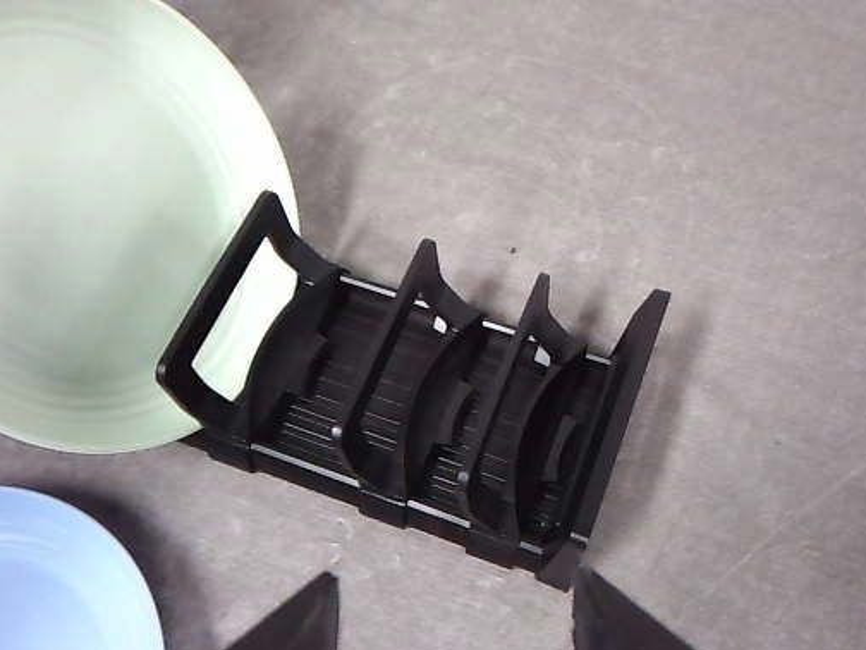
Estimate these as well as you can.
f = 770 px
1. Describe the move, relative to the hand, that would put the fingertips at the blue plate at (28, 640). I need it in cm. Leave out the unit. Use signs: + is right and down and forward.
-19.0, 15.0, 18.4
